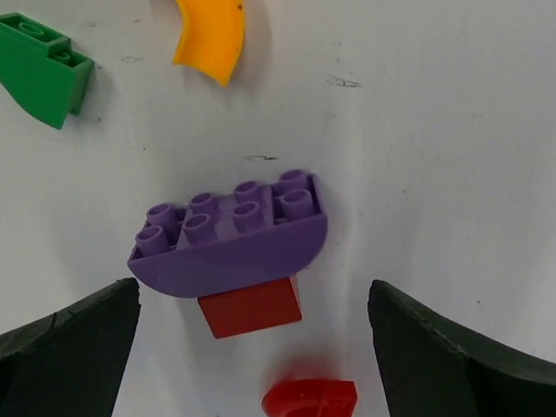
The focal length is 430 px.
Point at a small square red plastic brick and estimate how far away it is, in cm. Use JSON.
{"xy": [266, 305], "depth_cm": 14.3}
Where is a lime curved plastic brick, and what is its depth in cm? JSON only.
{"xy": [26, 54], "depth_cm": 11.4}
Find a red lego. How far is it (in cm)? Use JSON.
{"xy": [317, 406], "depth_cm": 19.2}
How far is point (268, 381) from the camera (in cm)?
20.7
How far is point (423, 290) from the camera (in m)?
0.178
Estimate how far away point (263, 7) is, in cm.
12.2
